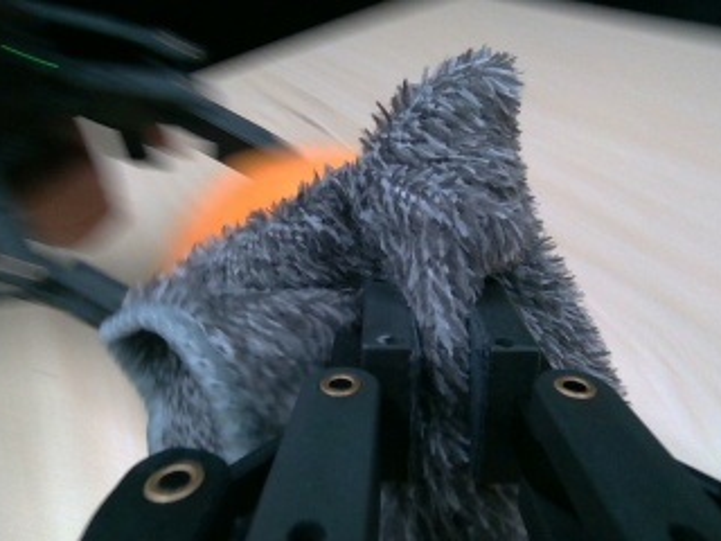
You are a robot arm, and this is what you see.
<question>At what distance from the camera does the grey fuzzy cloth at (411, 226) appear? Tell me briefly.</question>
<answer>The range from the camera to the grey fuzzy cloth at (411, 226) is 88 millimetres.</answer>
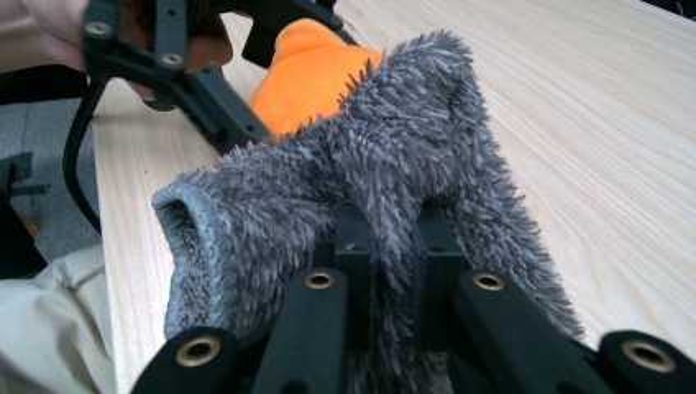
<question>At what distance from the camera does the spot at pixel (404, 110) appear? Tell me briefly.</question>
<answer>The range from the camera to the spot at pixel (404, 110) is 90 millimetres.</answer>
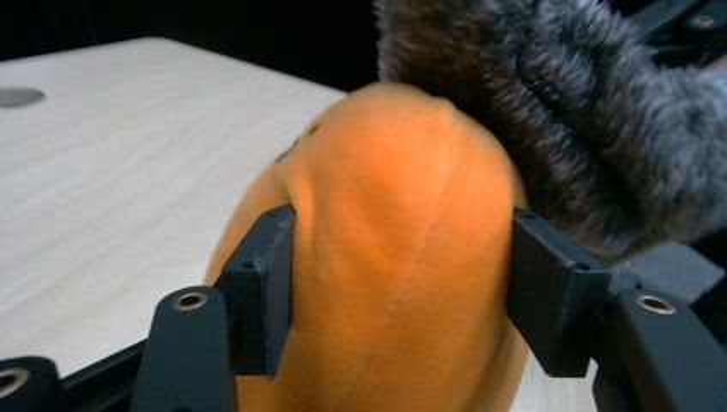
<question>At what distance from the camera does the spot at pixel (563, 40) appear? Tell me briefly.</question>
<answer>The range from the camera to the spot at pixel (563, 40) is 92 millimetres.</answer>
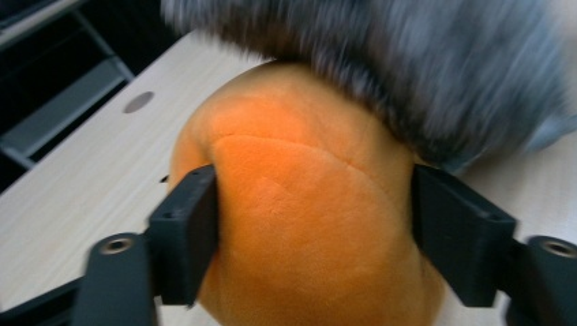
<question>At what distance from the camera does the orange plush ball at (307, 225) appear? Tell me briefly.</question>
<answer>The range from the camera to the orange plush ball at (307, 225) is 81 millimetres.</answer>
